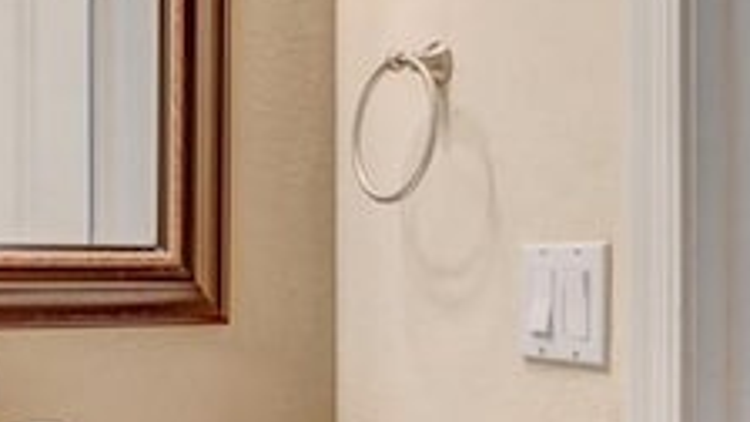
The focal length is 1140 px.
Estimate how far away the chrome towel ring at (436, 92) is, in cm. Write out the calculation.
Opposite edges: (427, 42), (383, 205)
True size ≈ 20.0 cm
Size in the image = sqrt((427 - 383)^2 + (205 - 42)^2) = 169 px
Depth = focal length * true size / size in the image = 1140 * 20.0 / 169 = 134.9 cm
